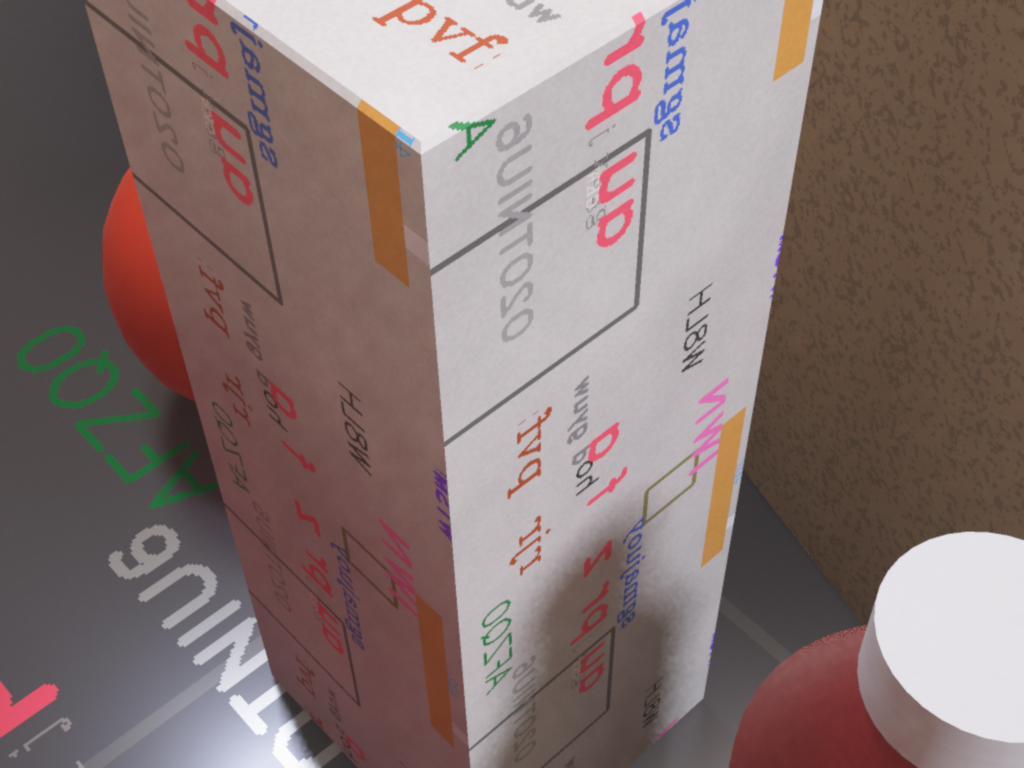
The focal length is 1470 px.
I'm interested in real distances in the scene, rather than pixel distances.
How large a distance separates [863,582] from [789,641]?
0.075ft

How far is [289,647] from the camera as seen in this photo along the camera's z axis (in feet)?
1.038

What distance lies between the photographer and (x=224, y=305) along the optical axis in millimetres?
227

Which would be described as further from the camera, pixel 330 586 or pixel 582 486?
pixel 330 586

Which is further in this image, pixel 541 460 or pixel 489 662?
pixel 489 662

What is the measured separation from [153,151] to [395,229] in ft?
0.206

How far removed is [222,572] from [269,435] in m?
0.128

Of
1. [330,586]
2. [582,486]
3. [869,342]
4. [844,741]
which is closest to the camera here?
[844,741]

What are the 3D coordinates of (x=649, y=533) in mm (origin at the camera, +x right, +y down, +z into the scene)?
(24, 26, 259)

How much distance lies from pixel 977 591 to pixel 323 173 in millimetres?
97

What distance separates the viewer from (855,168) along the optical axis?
0.283 m

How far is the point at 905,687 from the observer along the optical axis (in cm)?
17.7

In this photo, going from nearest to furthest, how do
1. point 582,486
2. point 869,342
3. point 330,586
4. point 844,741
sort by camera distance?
1. point 844,741
2. point 582,486
3. point 330,586
4. point 869,342

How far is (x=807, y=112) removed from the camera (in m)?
0.291

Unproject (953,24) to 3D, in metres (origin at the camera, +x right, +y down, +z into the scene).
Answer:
(0.073, -0.059, 0.241)

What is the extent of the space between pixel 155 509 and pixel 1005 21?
0.241m

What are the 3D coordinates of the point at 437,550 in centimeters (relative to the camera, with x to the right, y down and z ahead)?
(-1.1, 2.4, 21.5)

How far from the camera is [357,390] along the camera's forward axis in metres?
0.204

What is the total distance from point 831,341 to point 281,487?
0.415ft

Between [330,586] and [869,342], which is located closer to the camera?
[330,586]

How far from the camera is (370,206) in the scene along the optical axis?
0.170m

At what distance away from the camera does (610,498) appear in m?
0.238

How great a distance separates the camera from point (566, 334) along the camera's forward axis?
197 mm
